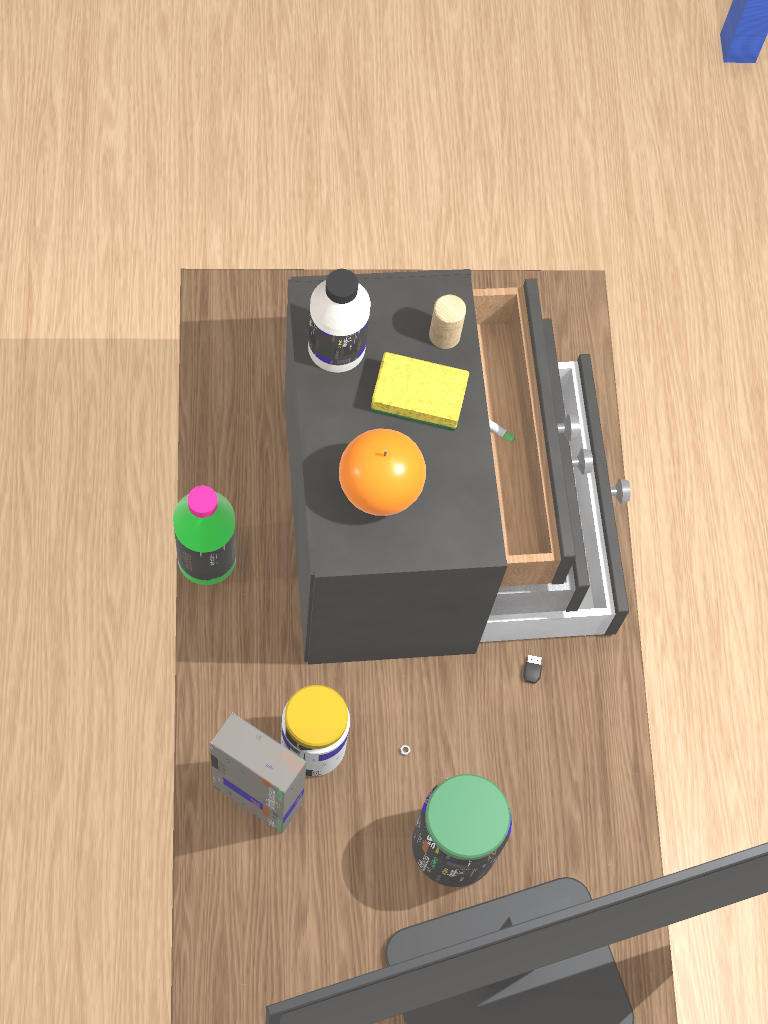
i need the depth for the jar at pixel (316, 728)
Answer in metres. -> The jar at pixel (316, 728) lies at roughly 1.71 meters from the camera.
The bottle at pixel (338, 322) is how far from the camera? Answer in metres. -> The image puts the bottle at pixel (338, 322) at a depth of 1.61 meters.
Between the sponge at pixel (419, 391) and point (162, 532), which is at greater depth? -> Of the sponge at pixel (419, 391) and point (162, 532), the more remote from the camera is point (162, 532).
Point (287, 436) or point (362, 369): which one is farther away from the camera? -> Of the pair point (287, 436) and point (362, 369), the one farther out is point (287, 436).
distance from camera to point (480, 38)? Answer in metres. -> Point (480, 38) has a depth from the camera of 3.02 meters.
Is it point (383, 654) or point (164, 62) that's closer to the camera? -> In the comparison between point (383, 654) and point (164, 62), the closer to the camera is point (383, 654).
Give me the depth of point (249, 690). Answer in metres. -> The range from the camera to point (249, 690) is 1.84 meters.
